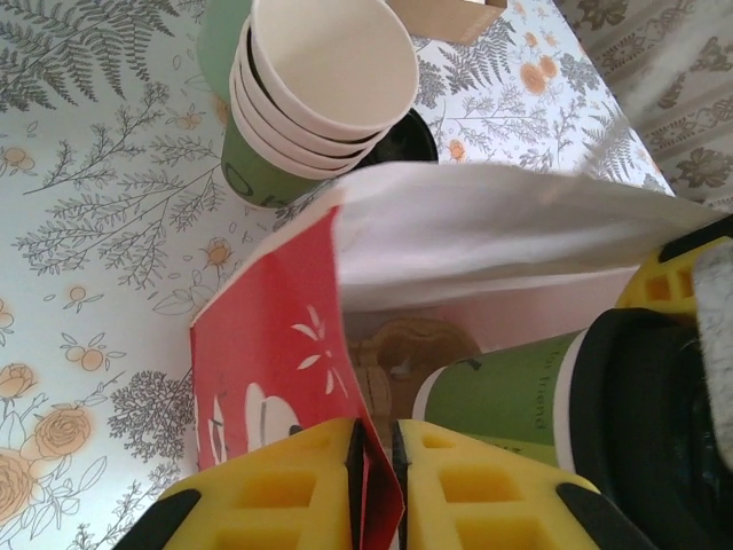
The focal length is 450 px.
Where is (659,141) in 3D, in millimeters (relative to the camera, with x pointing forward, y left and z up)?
(675, -441, 205)

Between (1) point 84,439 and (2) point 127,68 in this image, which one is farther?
(2) point 127,68

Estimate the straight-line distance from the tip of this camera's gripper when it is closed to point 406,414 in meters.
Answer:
0.229

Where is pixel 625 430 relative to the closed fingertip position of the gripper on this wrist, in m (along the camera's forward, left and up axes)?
(0.033, -0.071, -0.010)

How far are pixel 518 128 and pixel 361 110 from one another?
1.012 feet

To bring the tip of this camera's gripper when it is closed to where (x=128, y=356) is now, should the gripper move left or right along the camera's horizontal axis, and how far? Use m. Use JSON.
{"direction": "left", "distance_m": 0.157}

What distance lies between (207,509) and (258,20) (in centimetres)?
20.4

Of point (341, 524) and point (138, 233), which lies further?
point (138, 233)

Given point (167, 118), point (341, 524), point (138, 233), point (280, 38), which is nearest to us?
point (341, 524)

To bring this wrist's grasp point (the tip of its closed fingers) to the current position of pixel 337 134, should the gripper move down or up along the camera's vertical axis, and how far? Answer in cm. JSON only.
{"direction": "up", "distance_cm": 10.1}

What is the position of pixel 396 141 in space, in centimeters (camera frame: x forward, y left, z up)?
(39.8, -2.4, 12.0)

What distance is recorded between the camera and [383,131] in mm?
224

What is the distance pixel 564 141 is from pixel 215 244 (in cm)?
43.5

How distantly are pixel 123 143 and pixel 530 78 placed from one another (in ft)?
1.495

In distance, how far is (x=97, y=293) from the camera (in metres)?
0.283

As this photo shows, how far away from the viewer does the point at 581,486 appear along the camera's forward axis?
0.063 m

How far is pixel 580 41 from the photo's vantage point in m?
0.666

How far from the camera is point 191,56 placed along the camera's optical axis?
344 millimetres

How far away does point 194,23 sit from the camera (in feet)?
1.145

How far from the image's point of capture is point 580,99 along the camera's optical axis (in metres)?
0.577

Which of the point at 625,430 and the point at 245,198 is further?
the point at 245,198

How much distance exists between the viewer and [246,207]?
1.116 ft

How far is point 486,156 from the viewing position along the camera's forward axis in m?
0.473

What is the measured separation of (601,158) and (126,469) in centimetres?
60.5

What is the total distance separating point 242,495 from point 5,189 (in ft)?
0.993

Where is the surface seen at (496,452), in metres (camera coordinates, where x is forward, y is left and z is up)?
(0.074, -0.021, -0.029)

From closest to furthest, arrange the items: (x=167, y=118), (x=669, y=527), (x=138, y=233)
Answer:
(x=669, y=527), (x=138, y=233), (x=167, y=118)
